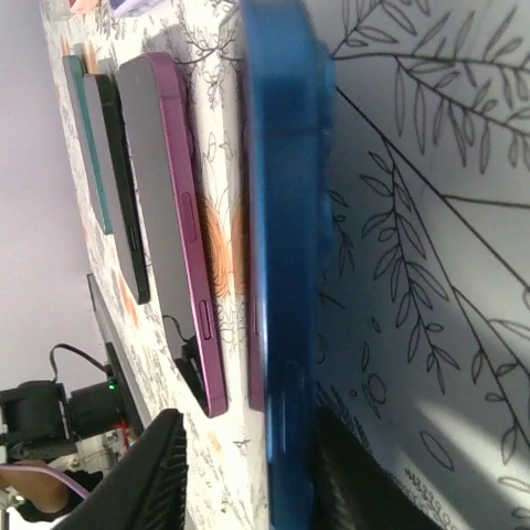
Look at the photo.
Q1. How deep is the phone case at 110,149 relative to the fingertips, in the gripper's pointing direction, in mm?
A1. 205 mm or so.

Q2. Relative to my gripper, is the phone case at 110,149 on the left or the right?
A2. For the phone case at 110,149, it's left.

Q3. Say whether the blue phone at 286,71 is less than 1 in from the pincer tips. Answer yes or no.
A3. No.

